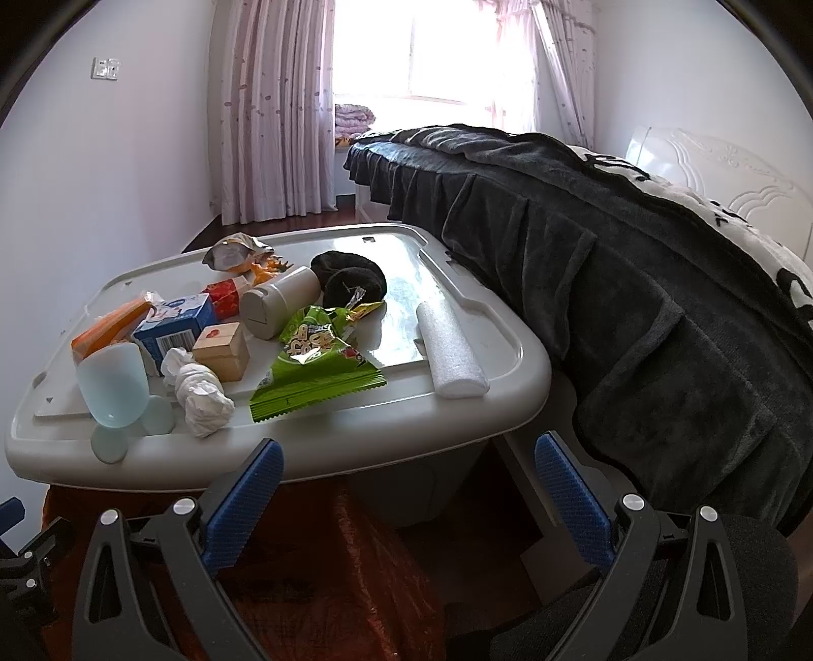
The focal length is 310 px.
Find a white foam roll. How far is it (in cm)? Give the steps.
Location: (450, 351)
Edges: (428, 360), (467, 341)
Apparent span = √((467 − 428)² + (360 − 341)²) = 43 px
Actual span ≈ 3.3 cm
Distance from the camera = focal length × actual span ÷ apparent span = 310 × 3.3 ÷ 43 = 23.8 cm
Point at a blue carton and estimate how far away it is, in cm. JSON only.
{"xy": [176, 326], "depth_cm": 20.6}
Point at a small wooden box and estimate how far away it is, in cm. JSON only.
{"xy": [224, 349], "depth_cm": 20.3}
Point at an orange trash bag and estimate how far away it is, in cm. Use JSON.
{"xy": [346, 560], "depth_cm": 17.0}
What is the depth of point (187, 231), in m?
1.26
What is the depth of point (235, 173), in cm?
155.8
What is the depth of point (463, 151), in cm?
42.7
